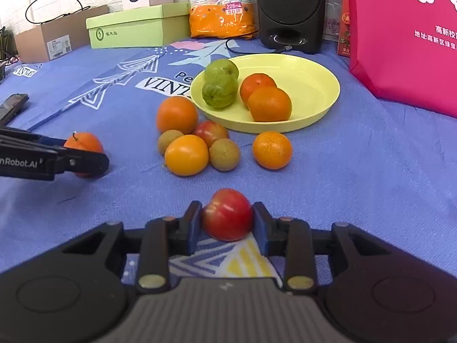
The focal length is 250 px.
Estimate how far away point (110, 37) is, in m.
0.553
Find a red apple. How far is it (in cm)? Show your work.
Position in the image: (228, 213)
Opposite edges: (226, 188), (229, 241)
Apparent size = √((229 − 226)² + (241 − 188)²) = 53 px
Real size ≈ 2.9 cm
Depth = focal length × real size / apparent size = 250 × 2.9 / 53 = 13.7 cm
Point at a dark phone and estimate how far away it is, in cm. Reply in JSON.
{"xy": [9, 105], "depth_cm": 32.7}
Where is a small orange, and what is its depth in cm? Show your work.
Position in the image: (272, 150)
Opposite edges: (252, 150), (293, 150)
Apparent size = 293 − 252 = 41 px
Real size ≈ 3.3 cm
Depth = focal length × real size / apparent size = 250 × 3.3 / 41 = 20.1 cm
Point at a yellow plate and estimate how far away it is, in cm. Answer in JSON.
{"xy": [318, 88], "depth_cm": 31.0}
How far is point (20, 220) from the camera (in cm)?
16.3
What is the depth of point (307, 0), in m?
0.361
